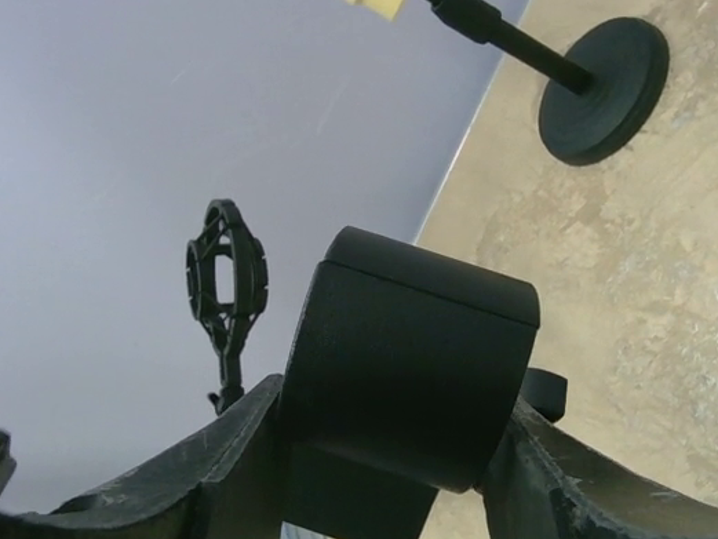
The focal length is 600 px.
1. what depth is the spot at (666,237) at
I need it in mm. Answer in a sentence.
In camera coordinates, the spot at (666,237) has a depth of 351mm.
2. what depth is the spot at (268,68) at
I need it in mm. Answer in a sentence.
In camera coordinates, the spot at (268,68) has a depth of 591mm.
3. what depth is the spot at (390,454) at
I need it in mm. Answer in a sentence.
In camera coordinates, the spot at (390,454) has a depth of 112mm.
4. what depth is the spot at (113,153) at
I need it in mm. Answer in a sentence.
In camera coordinates, the spot at (113,153) has a depth of 587mm.
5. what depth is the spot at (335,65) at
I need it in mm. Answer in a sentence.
In camera coordinates, the spot at (335,65) has a depth of 606mm.
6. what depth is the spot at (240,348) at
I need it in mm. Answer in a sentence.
In camera coordinates, the spot at (240,348) has a depth of 371mm.
